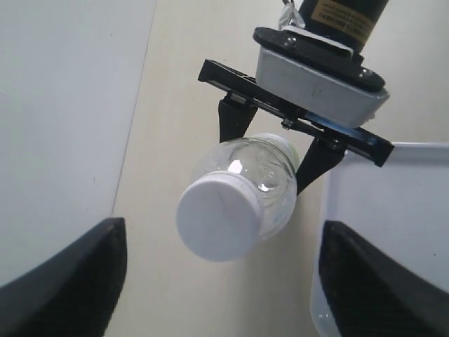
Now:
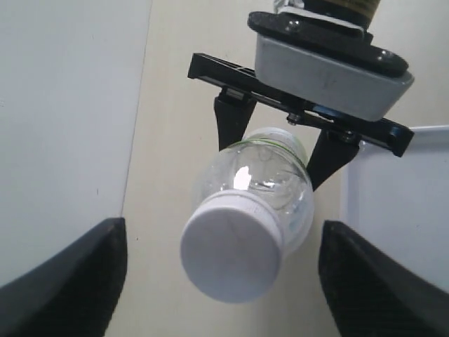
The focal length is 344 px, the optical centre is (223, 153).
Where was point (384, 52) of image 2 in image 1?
[364, 70]
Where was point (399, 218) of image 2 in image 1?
[375, 222]
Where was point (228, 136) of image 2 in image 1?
[228, 135]
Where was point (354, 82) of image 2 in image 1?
[339, 93]
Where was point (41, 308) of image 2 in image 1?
on the gripper
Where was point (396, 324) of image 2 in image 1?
on the gripper
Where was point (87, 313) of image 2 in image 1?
on the gripper
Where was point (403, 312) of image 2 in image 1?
on the gripper
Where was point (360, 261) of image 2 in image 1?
on the gripper
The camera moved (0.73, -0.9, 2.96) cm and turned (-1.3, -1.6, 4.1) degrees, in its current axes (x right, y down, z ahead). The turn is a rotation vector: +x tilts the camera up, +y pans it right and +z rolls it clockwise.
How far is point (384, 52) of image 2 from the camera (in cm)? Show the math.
Same point in image 1: (364, 70)
Lens distortion: small
Corrected for the turn = (364, 70) rotated by (1.3, 1.6, -4.1) degrees = (370, 50)
Shift in x = 370 - 384 = -14 px
Pixels from centre = 370 - 223 = 147 px
Depth = (focal length × move right - pixels from centre × move ahead) / shift = (344 × 0.73 - 147 × 2.96) / (-14) = (251.12 - 435.12) / (-14) = -184 / (-14) = 13.1 cm
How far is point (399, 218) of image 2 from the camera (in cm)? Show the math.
Same point in image 1: (375, 222)
Lens distortion: small
Corrected for the turn = (375, 222) rotated by (1.3, 1.6, -4.1) degrees = (390, 203)
Shift in y = 203 - 218 = -15 px
Pixels from centre = 203 - 153 = 50 px
Depth = (focal length × move down - pixels from centre × move ahead) / shift = (344 × (-0.9) - 50 × 2.96) / (-15) = (-309.6 - 148) / (-15) = -457.6 / (-15) = 30.5 cm
